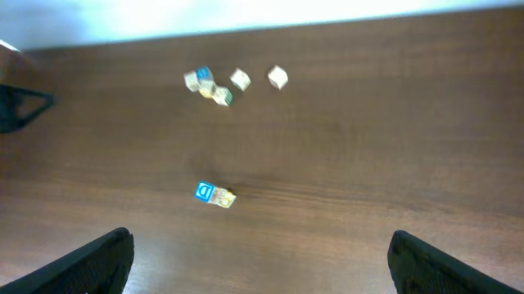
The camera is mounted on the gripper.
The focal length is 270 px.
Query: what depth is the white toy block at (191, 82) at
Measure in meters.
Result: Around 0.633m.
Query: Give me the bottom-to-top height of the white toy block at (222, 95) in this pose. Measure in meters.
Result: Its top is 0.034m up.
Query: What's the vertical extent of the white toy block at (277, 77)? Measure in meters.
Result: I'd say 0.032m.
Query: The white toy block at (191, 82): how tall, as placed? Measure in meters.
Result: I'd say 0.031m.
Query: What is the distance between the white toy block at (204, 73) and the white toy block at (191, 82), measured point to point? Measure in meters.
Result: Around 0.037m, point to point.
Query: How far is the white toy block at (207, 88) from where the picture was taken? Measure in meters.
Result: That's 0.614m.
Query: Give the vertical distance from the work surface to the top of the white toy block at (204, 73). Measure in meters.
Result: It reaches 0.033m.
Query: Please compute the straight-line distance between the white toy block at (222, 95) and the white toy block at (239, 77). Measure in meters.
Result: About 0.057m apart.
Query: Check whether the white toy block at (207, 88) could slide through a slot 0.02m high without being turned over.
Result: no
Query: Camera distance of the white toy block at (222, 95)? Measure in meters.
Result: The camera is 0.597m from the white toy block at (222, 95).
